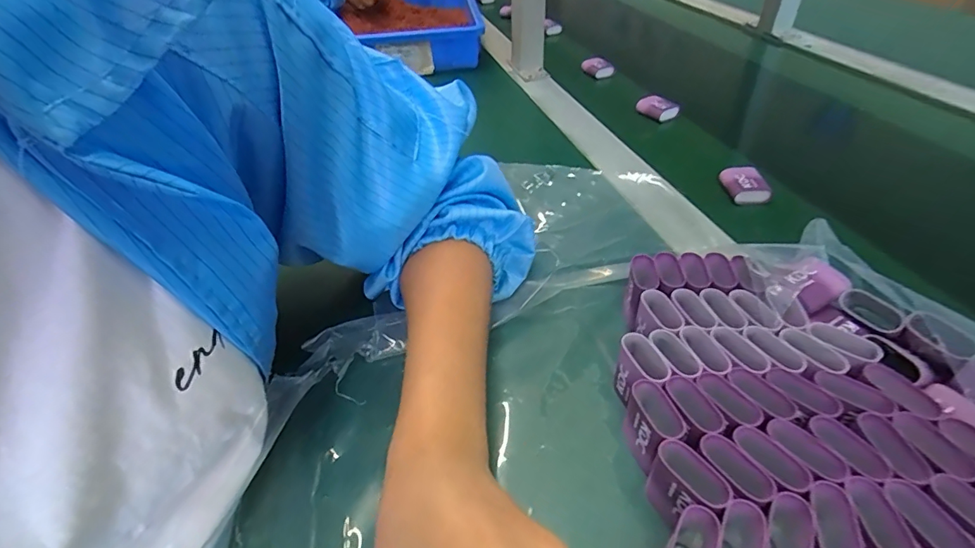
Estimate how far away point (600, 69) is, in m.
0.70
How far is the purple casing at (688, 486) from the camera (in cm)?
22.5
